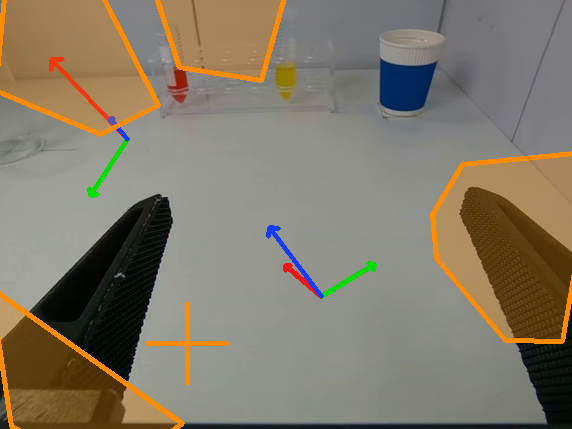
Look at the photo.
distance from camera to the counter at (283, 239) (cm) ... 32
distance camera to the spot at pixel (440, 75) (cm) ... 62
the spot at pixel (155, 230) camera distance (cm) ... 11
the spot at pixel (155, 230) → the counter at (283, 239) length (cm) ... 22
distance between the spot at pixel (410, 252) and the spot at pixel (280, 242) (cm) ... 10
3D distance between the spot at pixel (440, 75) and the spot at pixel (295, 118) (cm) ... 28
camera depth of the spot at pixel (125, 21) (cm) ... 63
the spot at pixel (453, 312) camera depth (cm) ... 26
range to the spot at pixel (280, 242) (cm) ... 32
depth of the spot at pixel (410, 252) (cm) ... 31
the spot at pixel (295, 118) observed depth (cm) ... 51
